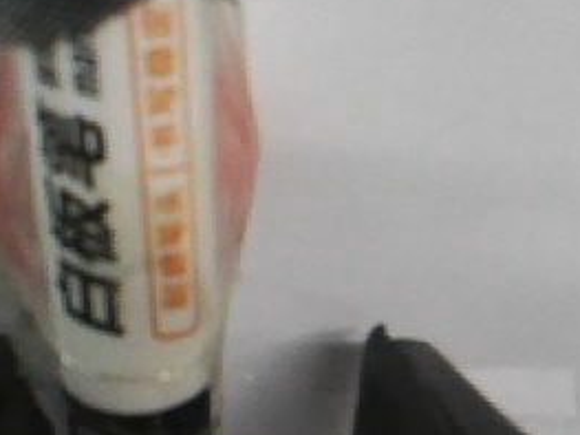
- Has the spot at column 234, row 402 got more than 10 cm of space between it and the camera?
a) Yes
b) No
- a
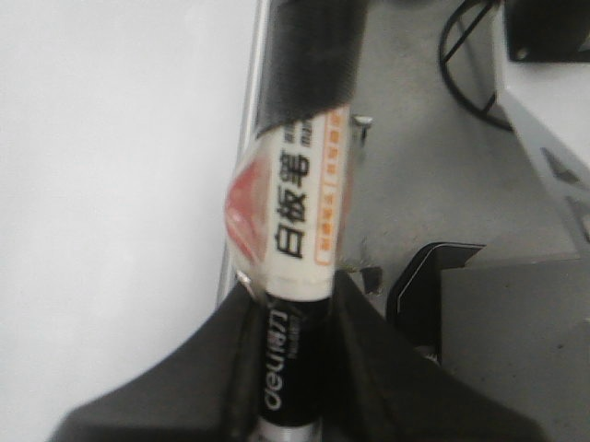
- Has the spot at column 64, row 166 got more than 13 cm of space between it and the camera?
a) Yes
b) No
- a
